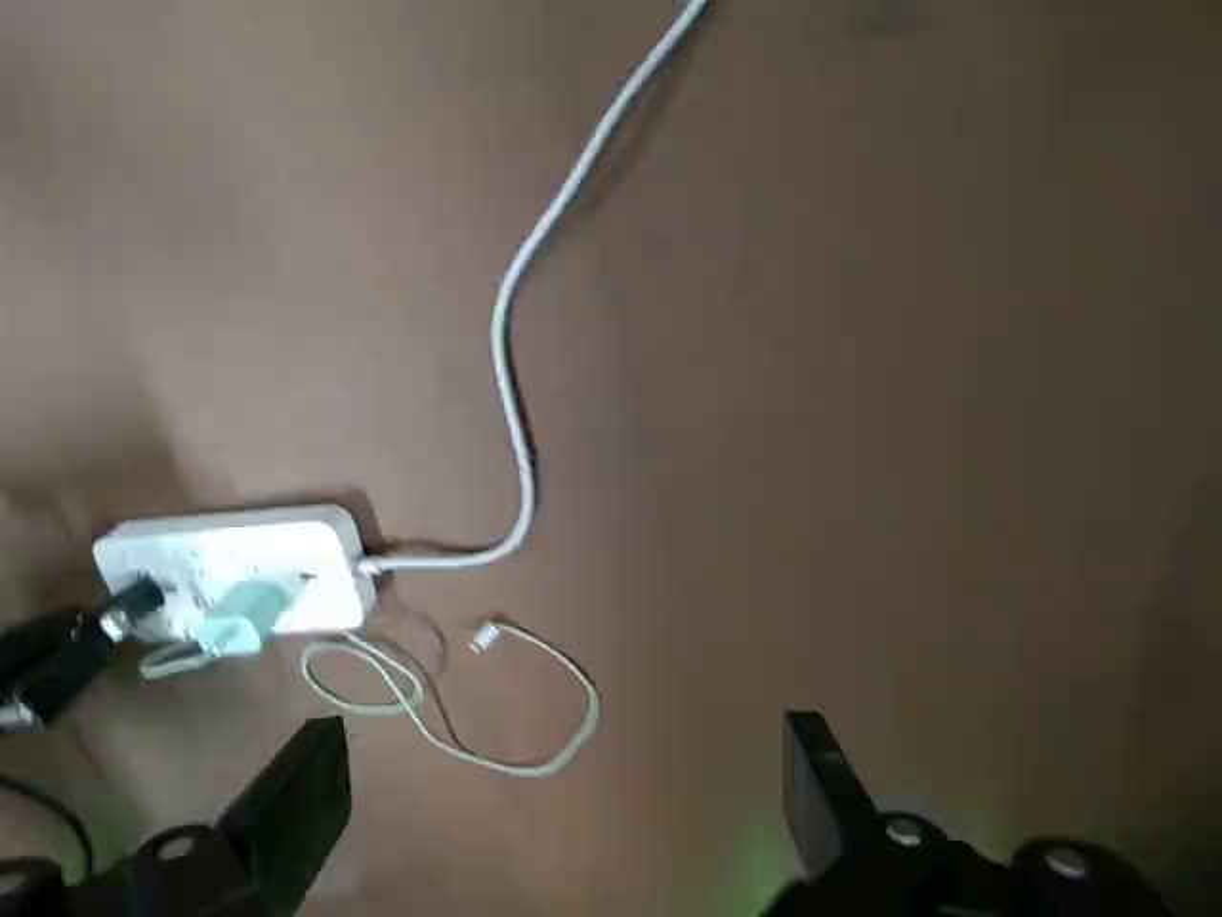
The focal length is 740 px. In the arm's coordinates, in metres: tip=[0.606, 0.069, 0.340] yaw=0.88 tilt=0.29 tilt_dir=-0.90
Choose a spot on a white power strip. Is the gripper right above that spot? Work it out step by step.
White power strip: pixel (197, 554)
Going straight down, the gripper lands at: (634, 340)
Error right in the image ≈ -0.300 m
Error up in the image ≈ -0.146 m
Image right, in the arm's axes = (cos(yaw), sin(yaw)) = (cos(0.88), sin(0.88)) = (0.637, 0.771)
Image up, in the arm's axes = (-sin(yaw), cos(yaw)) = (-0.771, 0.637)
Move = error right * image right + error up * image up = -0.300 * (0.637, 0.771) + (-0.146) * (-0.771, 0.637) = (-0.079, -0.324) m
Target = tip + move = (0.606, 0.069) + (-0.079, -0.324) = (0.527, -0.255) m
Distance to move = sqrt((-0.079)^2 + (-0.324)^2) = 0.333 m
Lined up (within 0.02 m)? 0.333 >= 0.02, so no
